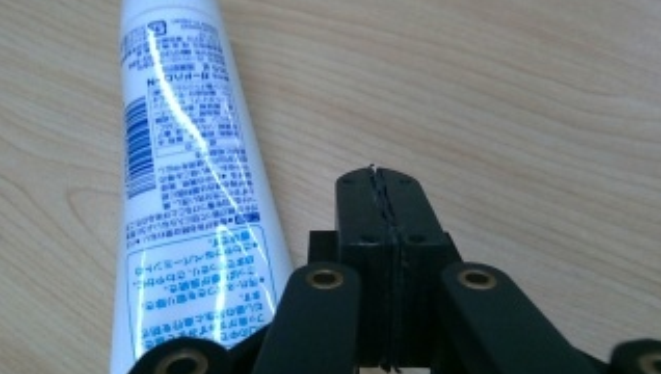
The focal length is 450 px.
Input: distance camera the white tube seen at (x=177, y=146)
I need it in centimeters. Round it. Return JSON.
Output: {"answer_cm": 14}
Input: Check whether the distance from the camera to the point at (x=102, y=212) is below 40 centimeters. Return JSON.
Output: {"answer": true}
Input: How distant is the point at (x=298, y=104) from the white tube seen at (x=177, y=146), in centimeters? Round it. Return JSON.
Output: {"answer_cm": 6}
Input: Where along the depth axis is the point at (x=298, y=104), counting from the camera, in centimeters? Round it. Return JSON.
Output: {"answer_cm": 18}
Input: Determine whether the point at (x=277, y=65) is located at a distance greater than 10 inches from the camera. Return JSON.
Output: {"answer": false}
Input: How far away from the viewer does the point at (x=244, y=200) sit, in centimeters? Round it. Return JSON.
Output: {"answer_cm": 14}
